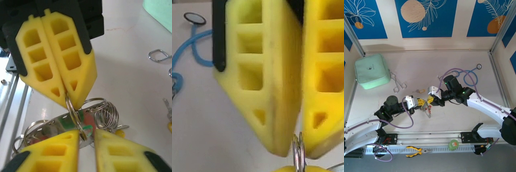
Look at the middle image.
Give me the depth of the point at <243, 64>. Give it in inches. Answer: ~4.5 inches.
The point at <194, 167> to the point at <250, 84>, how far (inches)? Answer: ~10.7 inches.
Need to know the nearer one: the point at <305, 95> or the point at <194, 167>. Answer: The point at <305, 95>.
What depth does the camera see the point at <181, 132> at (inches)? Answer: ~16.5 inches.
